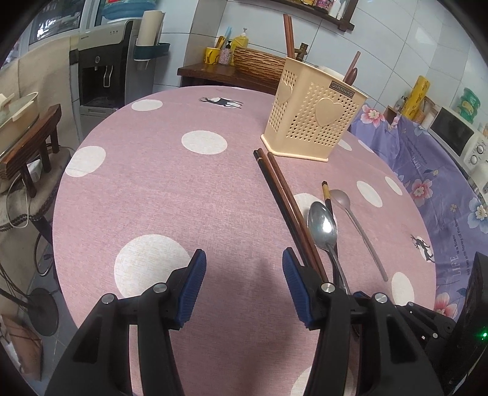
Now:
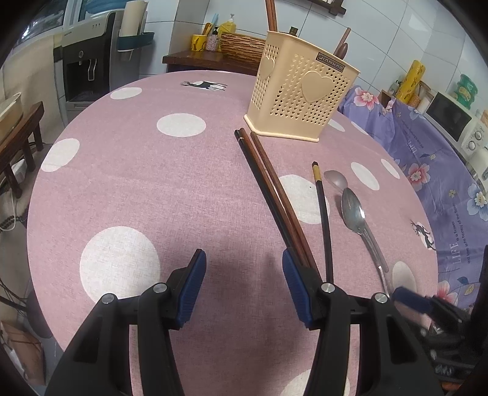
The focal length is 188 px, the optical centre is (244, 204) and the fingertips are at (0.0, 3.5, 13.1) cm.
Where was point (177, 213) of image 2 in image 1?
[207, 224]
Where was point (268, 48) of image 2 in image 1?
[286, 74]
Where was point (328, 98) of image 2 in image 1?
[338, 122]
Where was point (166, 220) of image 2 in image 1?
[198, 230]
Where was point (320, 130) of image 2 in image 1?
[330, 150]
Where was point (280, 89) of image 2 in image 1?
[296, 114]
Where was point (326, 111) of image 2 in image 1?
[336, 133]
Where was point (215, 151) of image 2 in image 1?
[237, 170]
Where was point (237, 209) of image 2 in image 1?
[258, 223]
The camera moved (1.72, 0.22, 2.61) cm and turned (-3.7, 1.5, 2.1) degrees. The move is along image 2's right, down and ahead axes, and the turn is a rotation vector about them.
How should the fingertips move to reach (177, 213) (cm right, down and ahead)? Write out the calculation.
Same point in image 1: (207, 224)
Lens distortion: too large to triangulate
Depth ≈ 15.3 cm
Right of the camera ≈ -5.7 cm
Down from the camera ≈ 0.7 cm
From the fingertips = (right, down, depth) − fingertips = (-5.7, 0.7, 15.3) − (0.0, 3.5, 13.1) = (-5.7, -2.8, 2.2) cm
Would closing now pinch that exact spot? no
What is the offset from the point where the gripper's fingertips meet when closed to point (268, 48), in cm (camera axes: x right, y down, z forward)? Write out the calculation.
Same point in image 1: (286, 74)
Lens distortion: too large to triangulate
Depth ≈ 18.7 cm
Right of the camera ≈ 3.2 cm
Down from the camera ≈ -21.2 cm
From the fingertips = (right, down, depth) − fingertips = (3.2, -21.2, 18.7) − (0.0, 3.5, 13.1) = (3.2, -24.7, 5.6) cm
Would closing now pinch that exact spot? no
